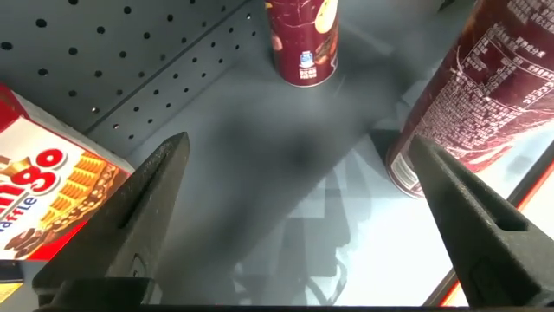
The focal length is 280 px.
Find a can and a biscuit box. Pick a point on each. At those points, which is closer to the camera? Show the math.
Can: at (303, 18), depth ≈ 21.4 cm
Biscuit box: at (62, 174), depth ≈ 19.3 cm
Depths: 19.3 < 21.4
Answer: biscuit box
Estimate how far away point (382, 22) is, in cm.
32.1
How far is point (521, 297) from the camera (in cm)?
6.7
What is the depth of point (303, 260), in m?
0.23
